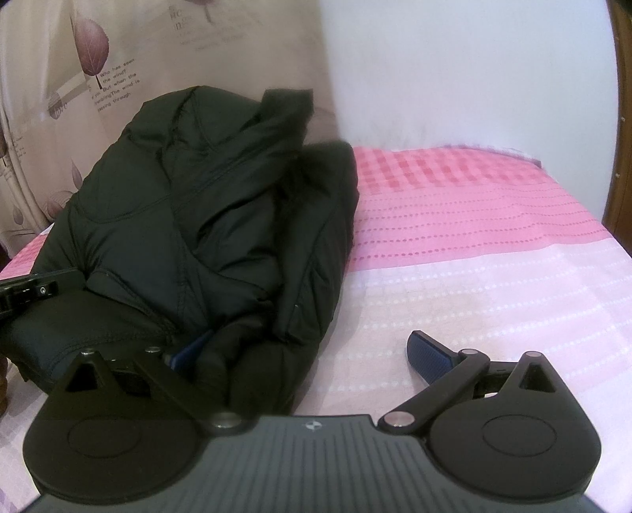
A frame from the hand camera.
Operator: Depth estimate for the spot at (427, 124), please. In millimetres, please.
Robot: 381 mm
Operator: Estimate depth: the spot at (423, 111). In millimetres, please.
Robot: 369 mm
Operator: The spot at (422, 445) and the spot at (292, 46): distance (millimetres)?
Robot: 428 mm
